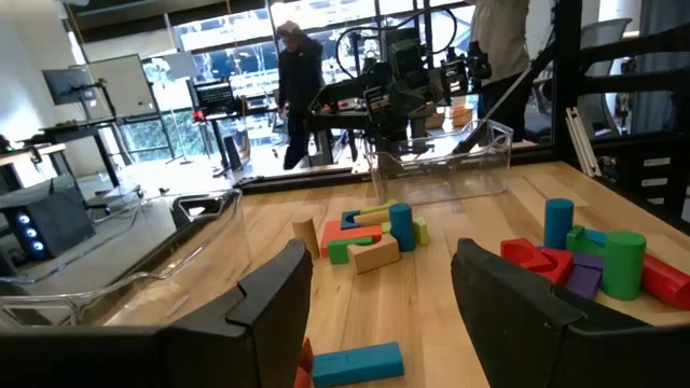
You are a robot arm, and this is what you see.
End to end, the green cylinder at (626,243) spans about 5.9 centimeters.
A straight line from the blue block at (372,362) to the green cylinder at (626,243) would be 24.0 centimeters long.
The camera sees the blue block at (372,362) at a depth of 27.4 centimeters.
